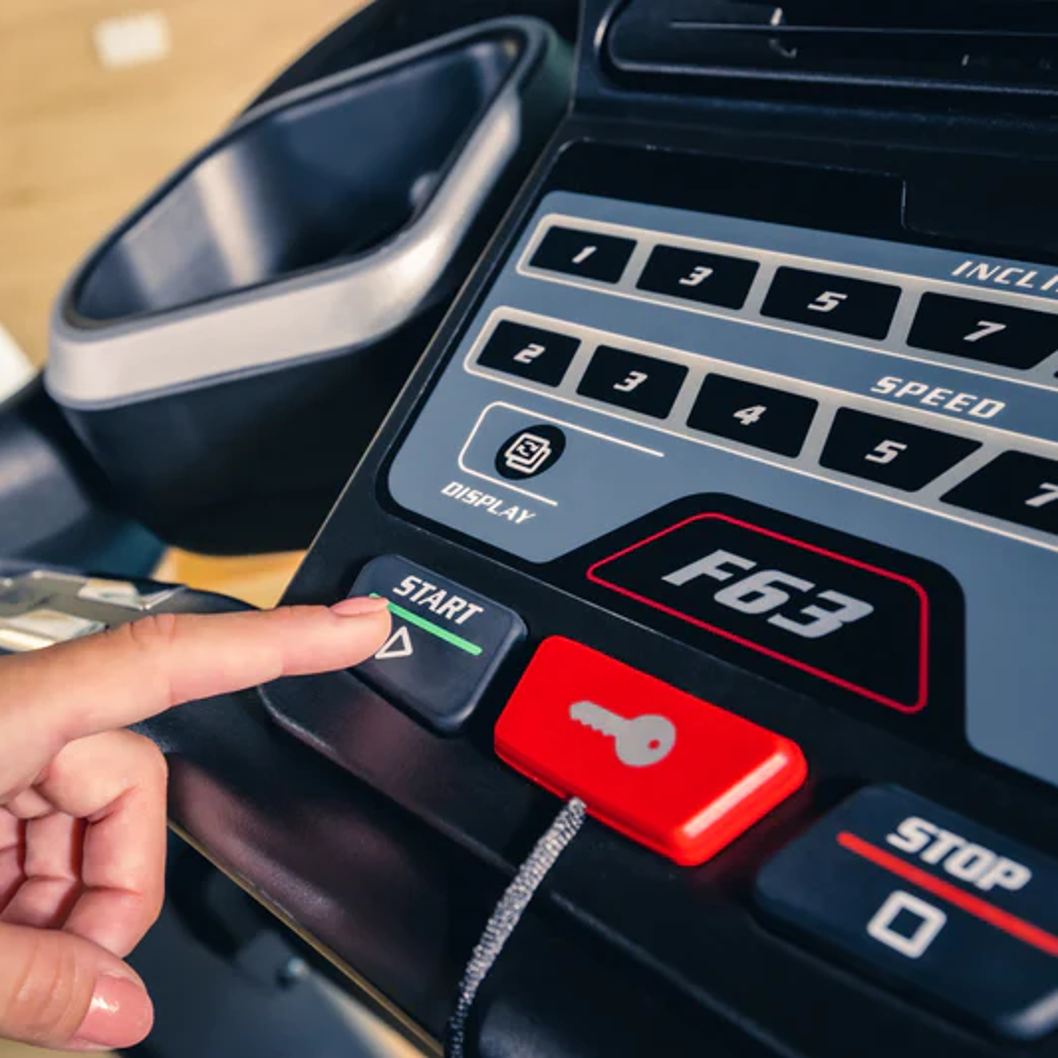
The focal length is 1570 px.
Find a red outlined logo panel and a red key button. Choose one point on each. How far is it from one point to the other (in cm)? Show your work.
Red outlined logo panel: at (785, 598), depth ≈ 28.5 cm
Red key button: at (644, 753), depth ≈ 27.2 cm
Difference across the image ≈ 3.8 cm
Depth difference = 28.5 − 27.2 = 1.3 cm
Straight-line distance = √(difference across the image² + depth difference²) = √(3.8² + 1.3²) = 4.0 cm
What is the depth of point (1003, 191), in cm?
30.0
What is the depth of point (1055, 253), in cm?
29.0
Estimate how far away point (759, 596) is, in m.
0.29
